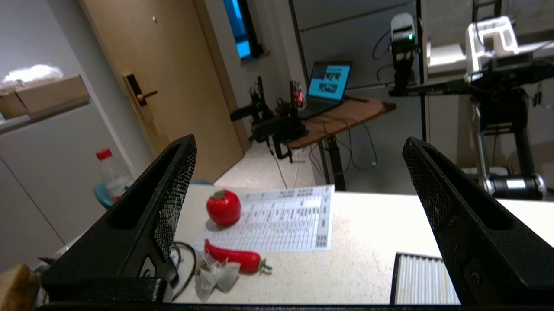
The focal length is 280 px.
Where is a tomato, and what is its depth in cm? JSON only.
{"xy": [223, 207], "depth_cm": 60.8}
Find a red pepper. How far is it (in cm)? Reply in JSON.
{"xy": [234, 256], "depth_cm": 49.4}
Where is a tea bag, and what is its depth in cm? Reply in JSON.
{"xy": [216, 276], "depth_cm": 47.1}
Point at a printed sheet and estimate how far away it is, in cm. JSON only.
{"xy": [281, 224], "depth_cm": 58.5}
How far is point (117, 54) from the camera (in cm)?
186.6
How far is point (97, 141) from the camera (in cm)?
187.1
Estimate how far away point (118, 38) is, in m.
1.87
